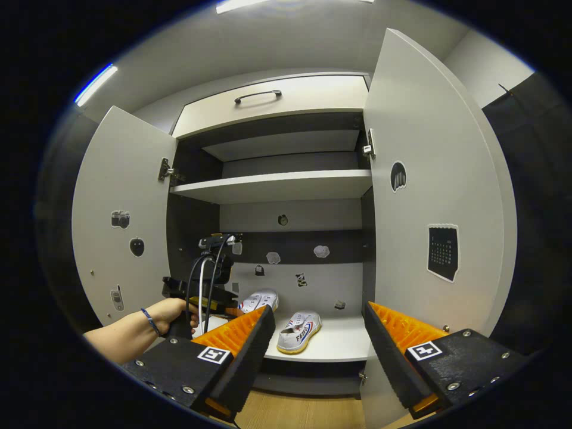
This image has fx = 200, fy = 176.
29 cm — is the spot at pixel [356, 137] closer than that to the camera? No
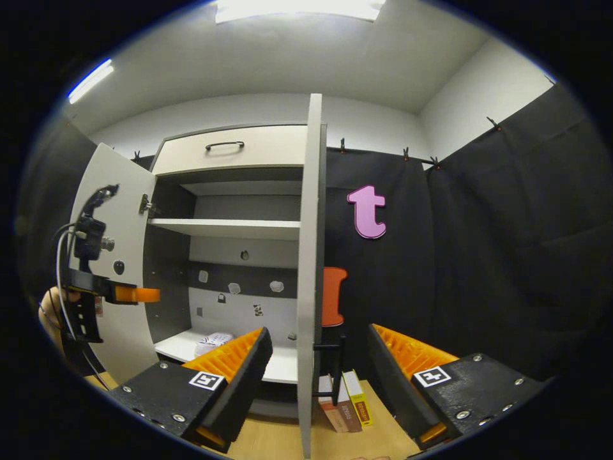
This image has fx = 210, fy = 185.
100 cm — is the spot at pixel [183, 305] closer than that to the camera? Yes
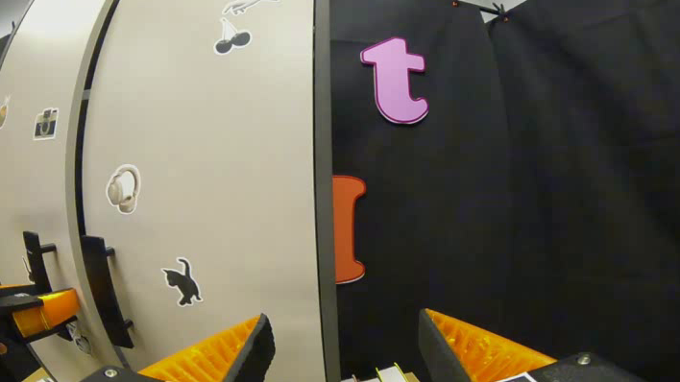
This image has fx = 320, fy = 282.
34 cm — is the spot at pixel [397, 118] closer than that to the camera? No
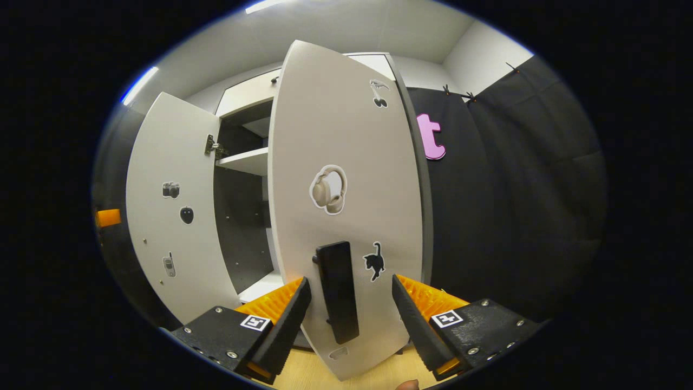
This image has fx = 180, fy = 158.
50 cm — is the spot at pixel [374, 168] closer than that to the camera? Yes
